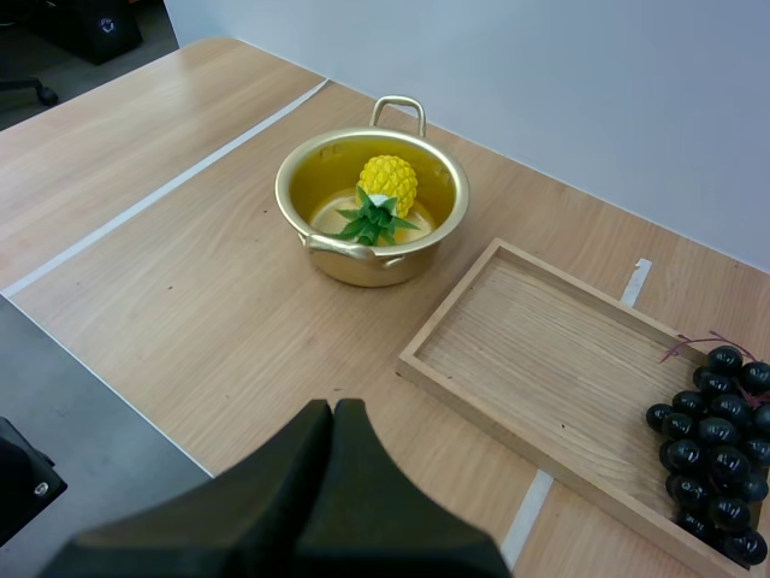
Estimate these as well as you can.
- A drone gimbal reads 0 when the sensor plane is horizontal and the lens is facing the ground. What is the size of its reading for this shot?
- 37°.
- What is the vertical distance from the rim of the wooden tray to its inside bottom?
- 1.5 cm.
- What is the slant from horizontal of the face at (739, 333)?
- 0°.
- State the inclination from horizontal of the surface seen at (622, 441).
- 1°.
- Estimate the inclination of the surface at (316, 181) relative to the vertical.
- 14°.
